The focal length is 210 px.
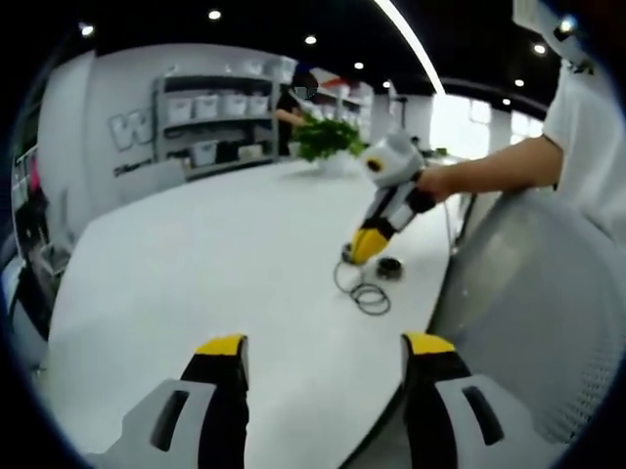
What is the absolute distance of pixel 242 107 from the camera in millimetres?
1898

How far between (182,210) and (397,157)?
0.62 m

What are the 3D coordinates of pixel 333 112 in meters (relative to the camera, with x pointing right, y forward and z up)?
(0.249, 3.286, 2.327)

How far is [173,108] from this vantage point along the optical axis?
4.328ft

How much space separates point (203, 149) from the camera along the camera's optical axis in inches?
77.04

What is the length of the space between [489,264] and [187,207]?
0.78m

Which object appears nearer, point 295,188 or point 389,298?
point 389,298

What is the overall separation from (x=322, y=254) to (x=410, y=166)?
7.78 inches

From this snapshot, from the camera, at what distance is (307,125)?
871 mm

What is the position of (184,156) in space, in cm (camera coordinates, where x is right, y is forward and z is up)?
(-167.1, 202.7, 103.2)

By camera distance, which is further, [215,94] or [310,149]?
[215,94]

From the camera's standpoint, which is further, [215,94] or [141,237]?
[215,94]

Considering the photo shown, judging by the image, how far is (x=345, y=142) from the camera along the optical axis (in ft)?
2.75

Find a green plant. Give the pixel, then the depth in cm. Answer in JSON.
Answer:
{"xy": [323, 138], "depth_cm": 83.8}

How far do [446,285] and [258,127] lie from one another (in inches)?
123.07

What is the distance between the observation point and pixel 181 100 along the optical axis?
133.3cm

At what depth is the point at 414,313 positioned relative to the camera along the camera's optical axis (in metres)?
0.23

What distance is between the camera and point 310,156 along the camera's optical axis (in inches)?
36.07
